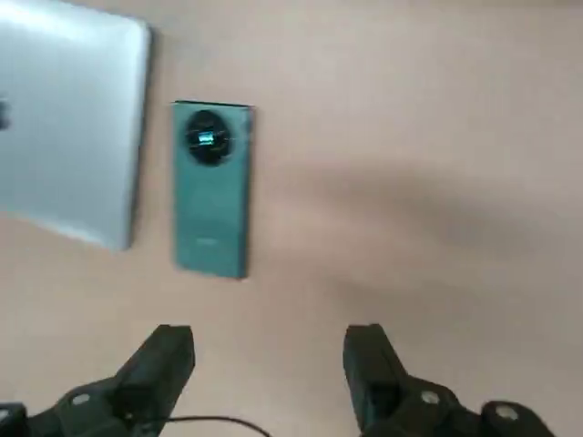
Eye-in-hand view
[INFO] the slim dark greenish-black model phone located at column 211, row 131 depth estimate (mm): 298
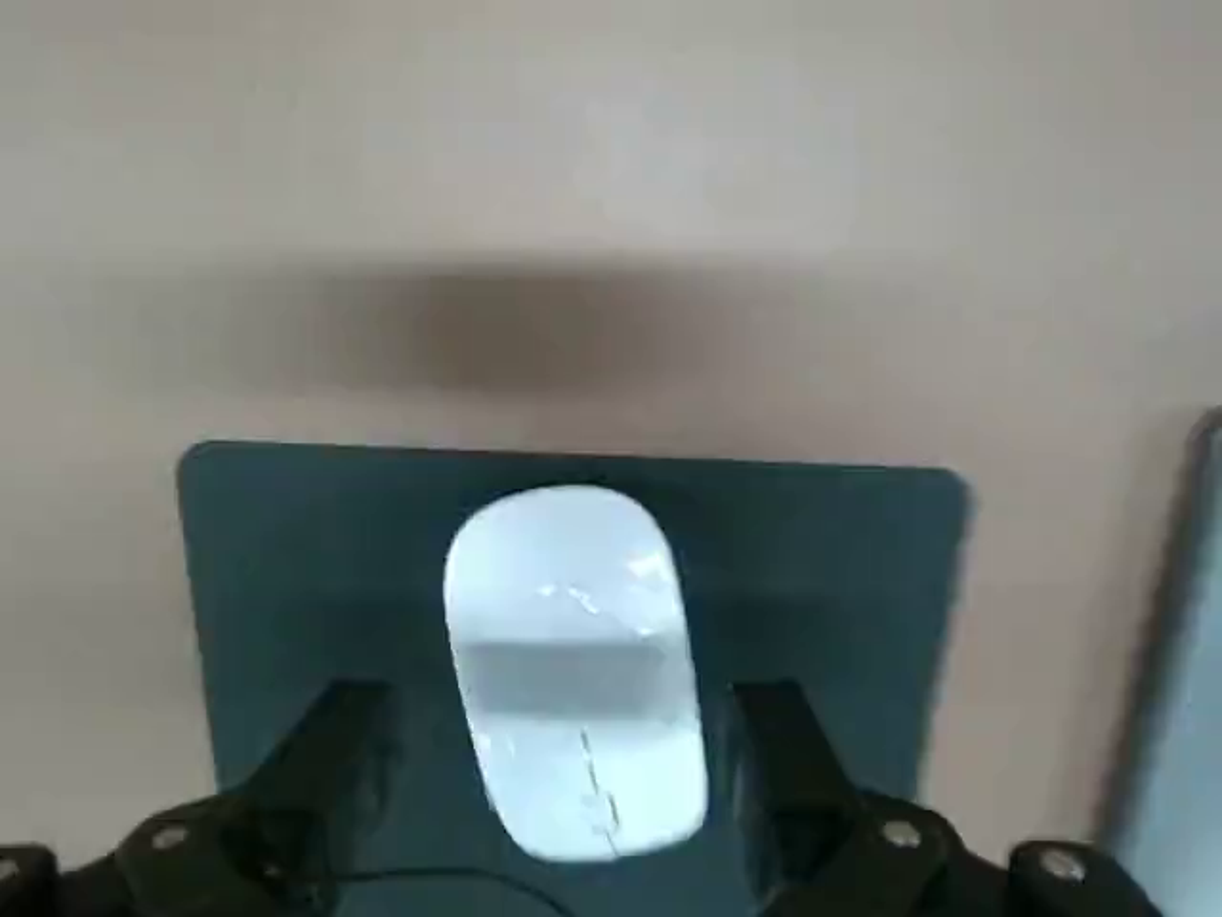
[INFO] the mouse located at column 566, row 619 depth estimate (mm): 172
